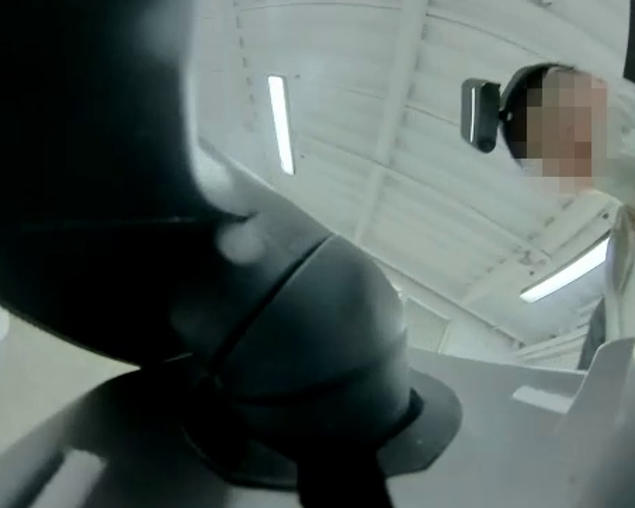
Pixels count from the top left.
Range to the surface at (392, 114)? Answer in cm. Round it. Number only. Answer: 155
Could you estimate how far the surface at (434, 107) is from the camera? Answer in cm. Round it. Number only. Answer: 132
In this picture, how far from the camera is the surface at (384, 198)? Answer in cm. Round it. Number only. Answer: 236
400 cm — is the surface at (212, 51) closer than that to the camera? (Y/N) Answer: Y
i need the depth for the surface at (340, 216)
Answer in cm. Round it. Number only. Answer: 311
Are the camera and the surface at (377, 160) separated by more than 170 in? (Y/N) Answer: N
